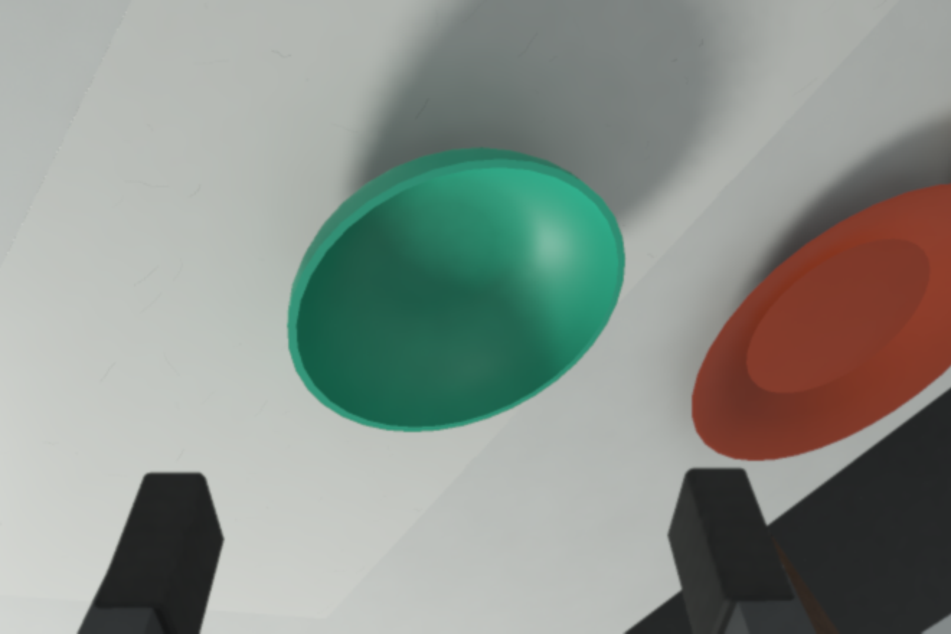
Counting only the direction the gripper points, the plate at (x=858, y=322) is ahead of the jaw tips by 24.1 cm.
The Euclidean distance from the gripper fingertips to the bowl at (x=453, y=290) is 19.4 cm.
Relative to the end effector, pixel (x=175, y=372) falls on the left.
